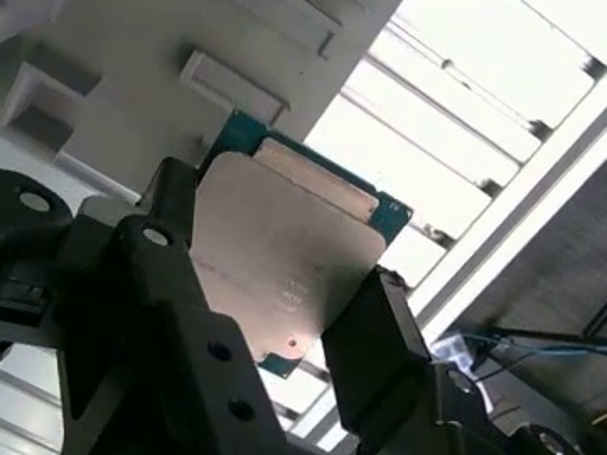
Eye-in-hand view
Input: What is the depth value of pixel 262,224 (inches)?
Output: 5.5 inches.
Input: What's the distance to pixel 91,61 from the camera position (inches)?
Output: 13.3 inches.
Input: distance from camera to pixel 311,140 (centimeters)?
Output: 37.3 centimeters.
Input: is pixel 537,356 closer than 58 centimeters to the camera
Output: No.
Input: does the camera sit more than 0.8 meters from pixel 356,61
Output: No.
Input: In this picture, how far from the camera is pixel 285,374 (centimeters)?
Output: 15.8 centimeters.
